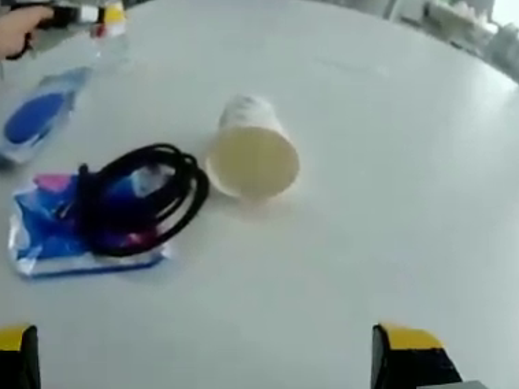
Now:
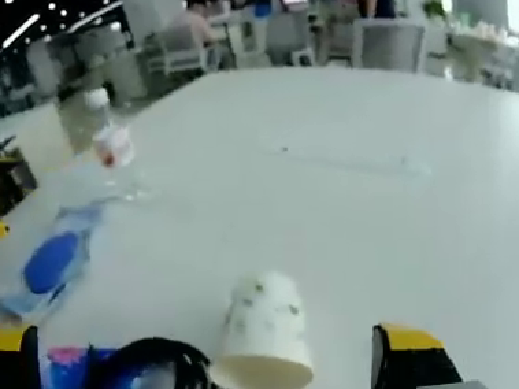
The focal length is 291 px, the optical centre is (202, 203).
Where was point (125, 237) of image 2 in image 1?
[109, 94]
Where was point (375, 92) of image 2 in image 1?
[343, 22]
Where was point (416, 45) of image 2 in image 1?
[392, 0]
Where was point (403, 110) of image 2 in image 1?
[367, 38]
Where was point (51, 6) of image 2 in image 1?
out of view
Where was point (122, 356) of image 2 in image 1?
[117, 165]
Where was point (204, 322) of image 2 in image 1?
[190, 146]
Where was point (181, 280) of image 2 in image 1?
[166, 118]
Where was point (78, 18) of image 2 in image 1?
out of view
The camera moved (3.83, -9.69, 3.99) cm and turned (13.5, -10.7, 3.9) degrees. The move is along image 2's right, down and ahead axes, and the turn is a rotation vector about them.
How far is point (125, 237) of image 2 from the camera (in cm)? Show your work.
Match in image 1: (109, 94)
Lens distortion: too large to triangulate
Estimated depth ≈ 37.3 cm
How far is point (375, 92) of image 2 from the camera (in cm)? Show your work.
Match in image 1: (343, 22)
Lens distortion: too large to triangulate
Estimated depth ≈ 57.8 cm
